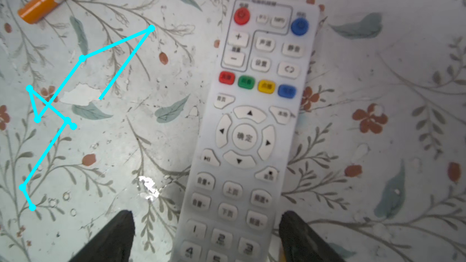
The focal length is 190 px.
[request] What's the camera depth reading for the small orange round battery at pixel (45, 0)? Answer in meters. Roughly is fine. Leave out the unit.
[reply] 0.13
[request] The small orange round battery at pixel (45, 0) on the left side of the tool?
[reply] yes
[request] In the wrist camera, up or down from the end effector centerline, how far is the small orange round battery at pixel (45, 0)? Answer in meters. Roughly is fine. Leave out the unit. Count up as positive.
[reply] +0.10
